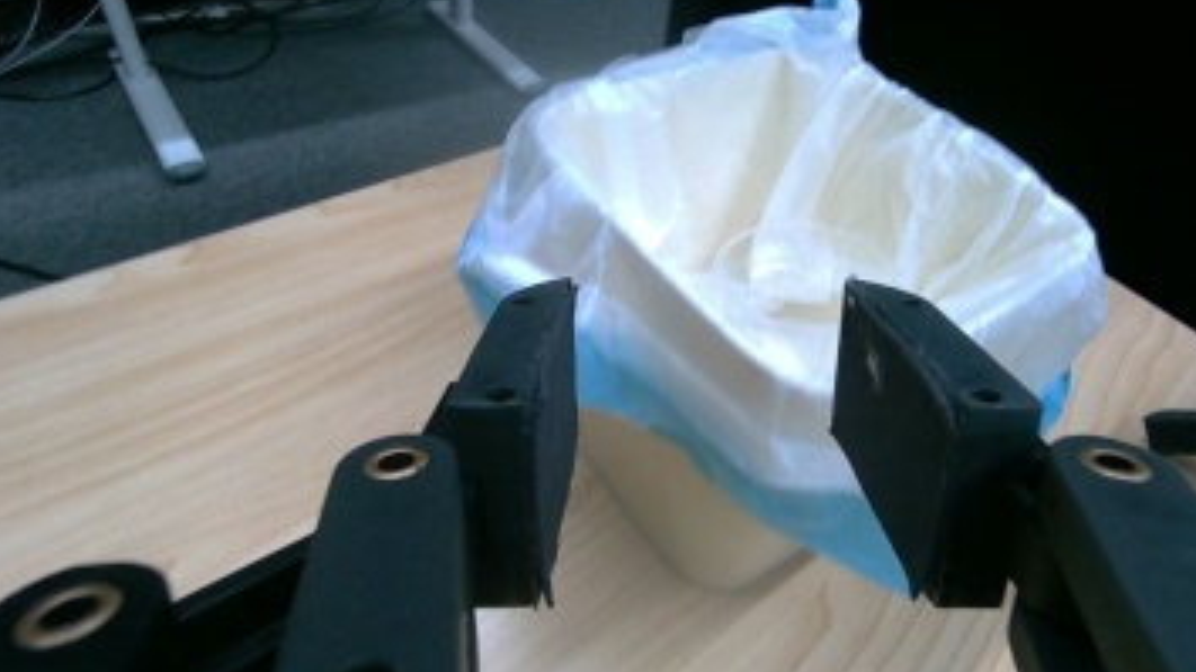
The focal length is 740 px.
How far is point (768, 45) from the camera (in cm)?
31.4
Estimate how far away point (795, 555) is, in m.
0.313
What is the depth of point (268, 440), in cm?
31.5
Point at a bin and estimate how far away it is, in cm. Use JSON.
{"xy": [765, 251], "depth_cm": 35.5}
